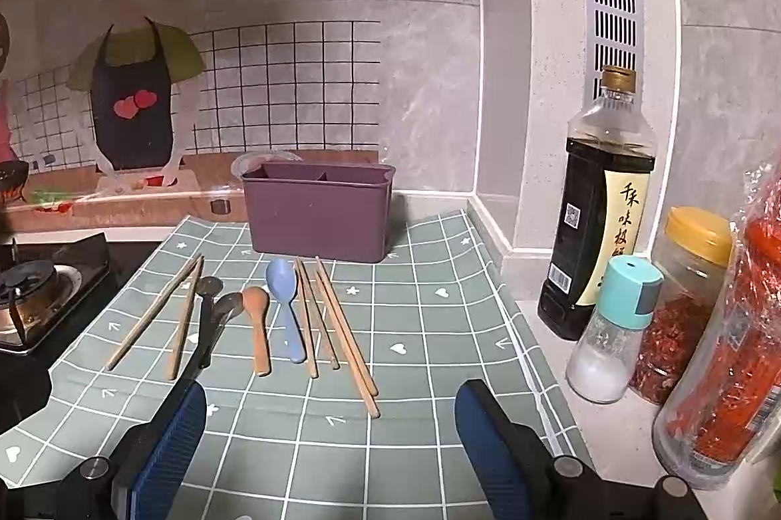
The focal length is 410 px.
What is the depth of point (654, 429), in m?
0.237
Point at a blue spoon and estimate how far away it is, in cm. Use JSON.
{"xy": [279, 272], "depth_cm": 45.5}
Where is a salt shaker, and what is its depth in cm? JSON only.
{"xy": [604, 356], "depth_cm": 26.8}
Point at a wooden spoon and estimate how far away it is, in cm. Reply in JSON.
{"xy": [257, 299], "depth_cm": 43.3}
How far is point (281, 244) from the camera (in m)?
0.533
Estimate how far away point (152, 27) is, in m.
0.502
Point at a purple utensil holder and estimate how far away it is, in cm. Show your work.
Position in the image: (305, 209)
Edges: (246, 205), (387, 214)
Span in the image = √((387 − 246)² + (214 − 205)²) = 141 px
Physical span ≈ 18.0 cm
Depth = focal length × physical span ÷ span in the image = 410 × 18.0 ÷ 141 = 52.3 cm
